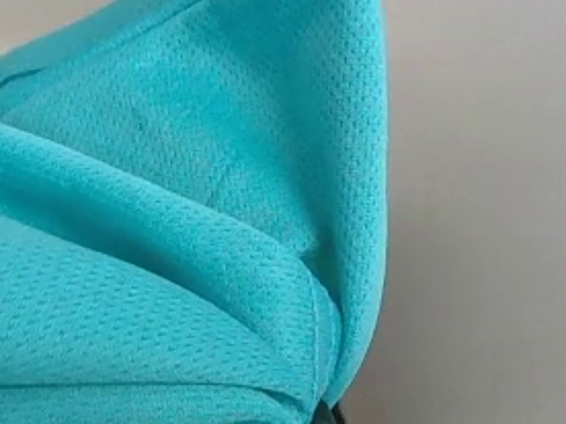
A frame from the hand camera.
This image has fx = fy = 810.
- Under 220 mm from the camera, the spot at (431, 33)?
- no
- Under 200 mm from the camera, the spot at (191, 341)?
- yes
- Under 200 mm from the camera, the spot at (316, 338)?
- yes
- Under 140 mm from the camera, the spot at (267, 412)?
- yes
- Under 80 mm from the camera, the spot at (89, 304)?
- no
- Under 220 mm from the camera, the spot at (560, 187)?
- no
